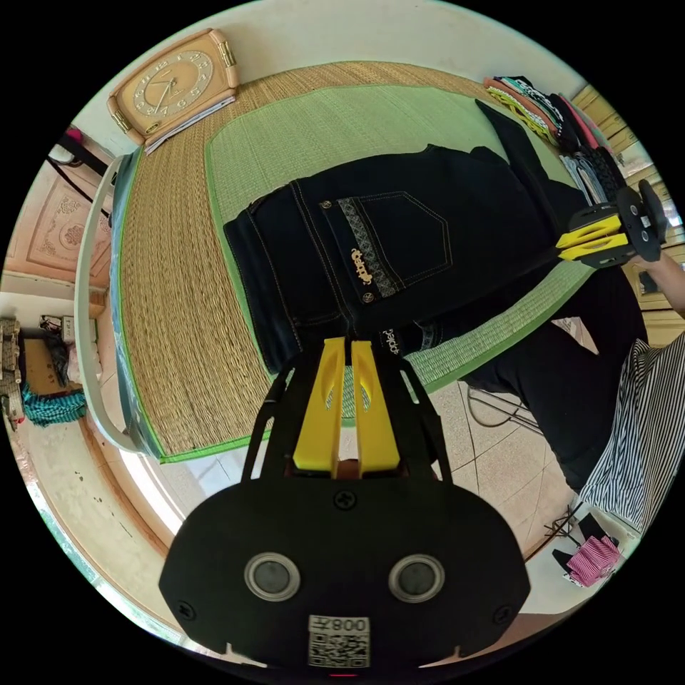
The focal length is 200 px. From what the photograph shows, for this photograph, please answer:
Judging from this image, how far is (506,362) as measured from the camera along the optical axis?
384mm

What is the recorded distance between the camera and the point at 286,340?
26.2cm

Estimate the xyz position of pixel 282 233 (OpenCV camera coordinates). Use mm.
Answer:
(-95, -170, 259)

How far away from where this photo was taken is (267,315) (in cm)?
25.9

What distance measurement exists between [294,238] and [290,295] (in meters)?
0.086

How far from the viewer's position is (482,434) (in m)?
1.083

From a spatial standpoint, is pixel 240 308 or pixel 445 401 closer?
pixel 240 308

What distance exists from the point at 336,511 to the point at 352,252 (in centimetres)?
29.2

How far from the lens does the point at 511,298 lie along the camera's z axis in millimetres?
300

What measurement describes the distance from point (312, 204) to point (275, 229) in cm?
6.8

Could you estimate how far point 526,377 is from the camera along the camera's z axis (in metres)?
0.332

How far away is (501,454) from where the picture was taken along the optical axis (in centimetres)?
112.0

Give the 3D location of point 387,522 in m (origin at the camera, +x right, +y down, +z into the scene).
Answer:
(0.011, 0.047, 0.042)

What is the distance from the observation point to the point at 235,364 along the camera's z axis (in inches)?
12.20

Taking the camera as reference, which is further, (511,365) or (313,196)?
(511,365)

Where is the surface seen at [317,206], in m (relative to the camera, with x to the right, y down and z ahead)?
(-0.045, -0.217, 0.259)

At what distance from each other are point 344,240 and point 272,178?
24.2 centimetres

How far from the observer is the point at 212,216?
0.989ft

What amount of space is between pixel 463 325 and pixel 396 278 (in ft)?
0.450

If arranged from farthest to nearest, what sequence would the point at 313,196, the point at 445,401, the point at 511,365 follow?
the point at 445,401
the point at 511,365
the point at 313,196

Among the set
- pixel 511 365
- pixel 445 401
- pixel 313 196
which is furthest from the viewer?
pixel 445 401

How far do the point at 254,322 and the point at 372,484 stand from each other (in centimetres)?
25.7

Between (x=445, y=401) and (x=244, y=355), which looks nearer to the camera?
(x=244, y=355)
